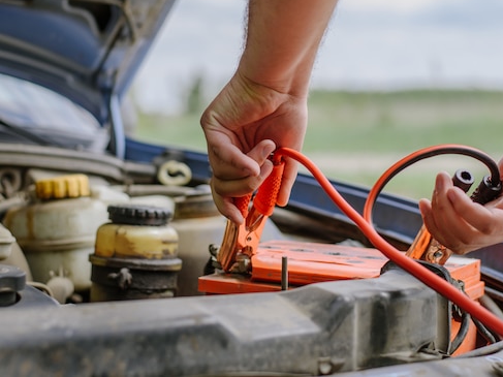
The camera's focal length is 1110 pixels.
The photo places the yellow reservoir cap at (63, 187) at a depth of 46.8 in.
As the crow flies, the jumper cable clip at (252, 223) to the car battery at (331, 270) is 3.9 in.
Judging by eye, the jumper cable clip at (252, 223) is 38.5 in from the camera.
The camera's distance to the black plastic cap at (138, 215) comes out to 41.5 in.
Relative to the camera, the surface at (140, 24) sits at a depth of 60.9 in.
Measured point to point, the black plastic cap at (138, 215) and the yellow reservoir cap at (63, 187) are 6.8 in apart.
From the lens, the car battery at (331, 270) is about 35.9 in away.
